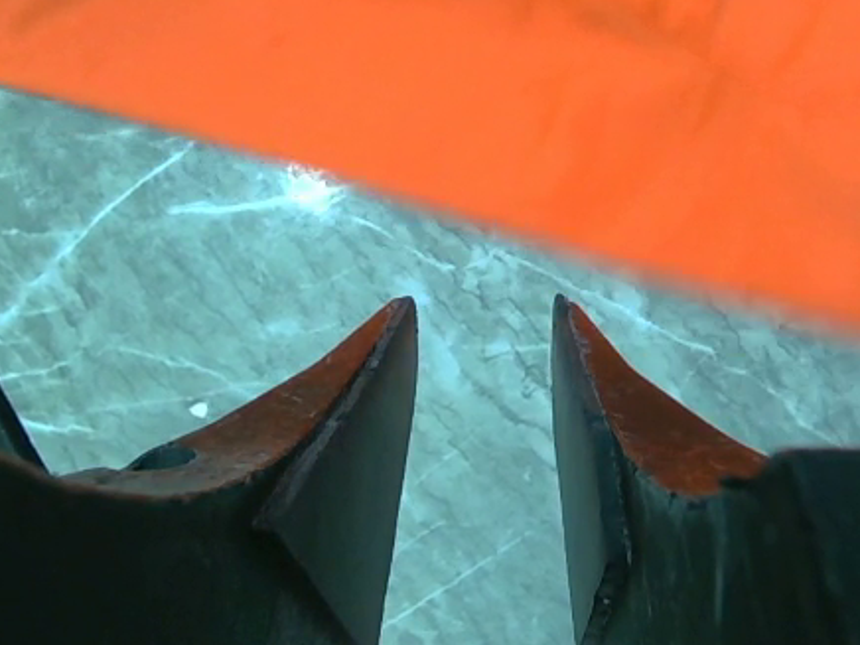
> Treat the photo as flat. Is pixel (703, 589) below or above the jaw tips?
Pixel (703, 589) appears below the jaw tips in the photo.
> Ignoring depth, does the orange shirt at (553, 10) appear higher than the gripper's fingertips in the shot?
Yes.
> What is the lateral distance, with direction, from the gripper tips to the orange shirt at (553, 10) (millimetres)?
Should be 21 millimetres to the right.
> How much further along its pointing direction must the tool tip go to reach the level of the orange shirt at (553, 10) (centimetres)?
16.9 centimetres.
